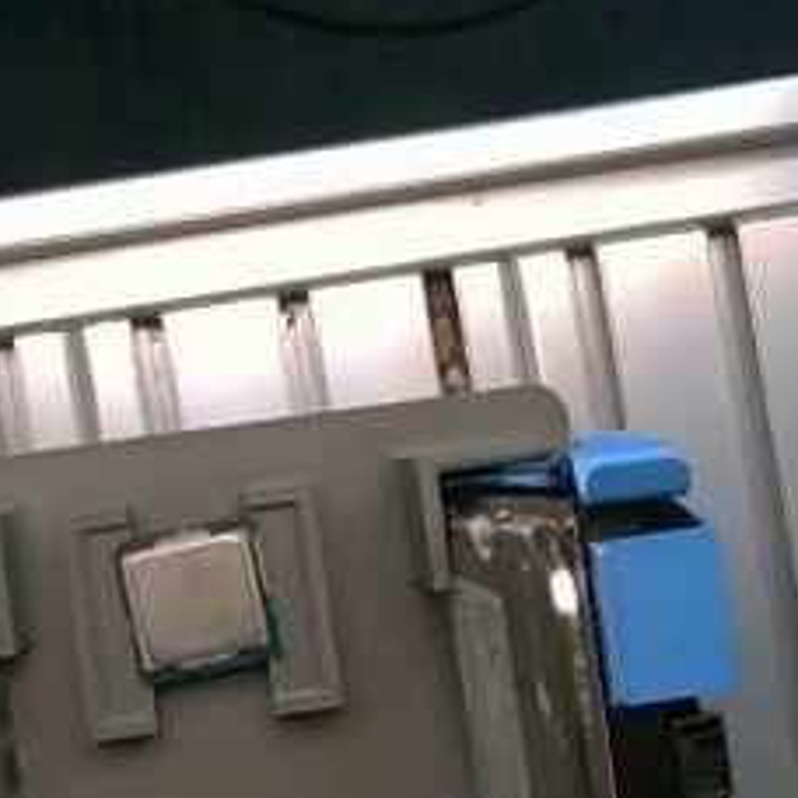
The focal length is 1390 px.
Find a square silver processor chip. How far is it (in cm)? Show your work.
Location: (194, 586)
Edge pixels: (185, 534), (209, 669)
Size in the image = sqrt((209 - 185)**2 + (669 - 534)**2) = 137 px
Actual size ~ 3.5 cm
Distance from the camera = focal length * actual size / size in the image = 1390 * 3.5 / 137 = 35.5 cm
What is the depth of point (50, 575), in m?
0.356
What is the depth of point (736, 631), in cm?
37.6
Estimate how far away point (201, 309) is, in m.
0.373
